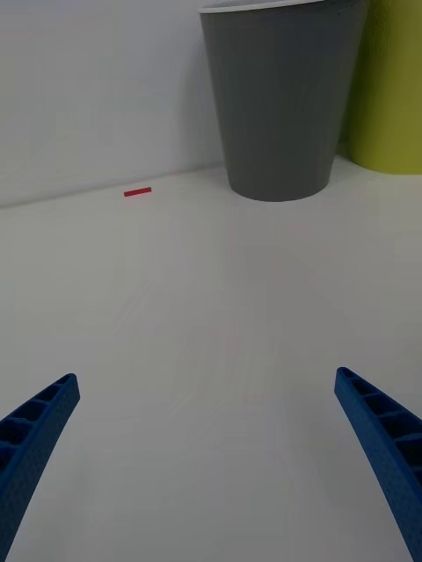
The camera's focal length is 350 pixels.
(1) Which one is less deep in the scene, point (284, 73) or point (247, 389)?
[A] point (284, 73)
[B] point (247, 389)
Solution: B
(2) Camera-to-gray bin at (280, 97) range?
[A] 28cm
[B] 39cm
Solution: B
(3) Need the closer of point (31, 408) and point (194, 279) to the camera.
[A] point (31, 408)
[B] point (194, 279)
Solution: A
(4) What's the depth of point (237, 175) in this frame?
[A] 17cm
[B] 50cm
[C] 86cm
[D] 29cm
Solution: B
